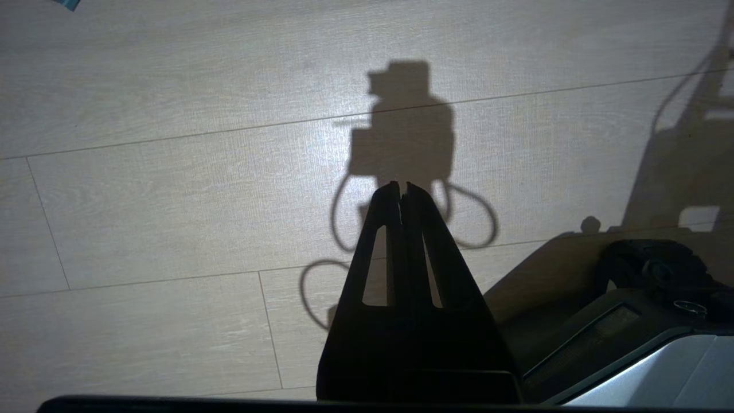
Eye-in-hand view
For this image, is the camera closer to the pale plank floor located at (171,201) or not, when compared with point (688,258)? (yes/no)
no

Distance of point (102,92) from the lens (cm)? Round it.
Roughly 48 cm from the viewpoint.

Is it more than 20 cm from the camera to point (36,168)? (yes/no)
yes

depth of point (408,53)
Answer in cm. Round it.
Point (408,53) sits about 46 cm away.

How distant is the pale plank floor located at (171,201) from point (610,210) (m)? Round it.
Looks like 0.59 m.

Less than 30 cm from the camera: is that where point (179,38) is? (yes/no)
no

